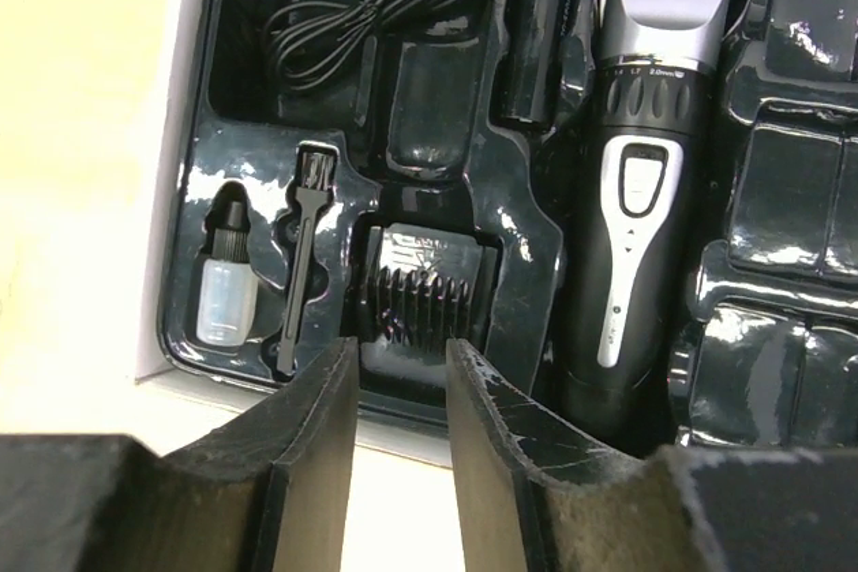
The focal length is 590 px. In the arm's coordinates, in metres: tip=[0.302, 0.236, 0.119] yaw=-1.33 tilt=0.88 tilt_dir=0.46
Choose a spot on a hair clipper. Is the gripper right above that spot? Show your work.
Hair clipper: pixel (644, 163)
Going straight down, the gripper lands at: (442, 336)
Gap right in the picture ≈ 0.065 m
Gap up in the picture ≈ 0.055 m
Picture right, in the arm's axes = (cos(yaw), sin(yaw)) = (cos(-1.33), sin(-1.33)) = (0.238, -0.971)
Picture up, in the arm's axes = (-sin(yaw), cos(yaw)) = (0.971, 0.238)
Move = gap right * picture right + gap up * picture up = 0.065 * (0.238, -0.971) + 0.055 * (0.971, 0.238) = (0.069, -0.050) m
New position = tip + move = (0.302, 0.236) + (0.069, -0.050) = (0.371, 0.186) m
Distance to move = sqrt(0.069^2 + (-0.050)^2) = 0.085 m
Lined up (within 0.02 m)? 0.085 >= 0.02, so no
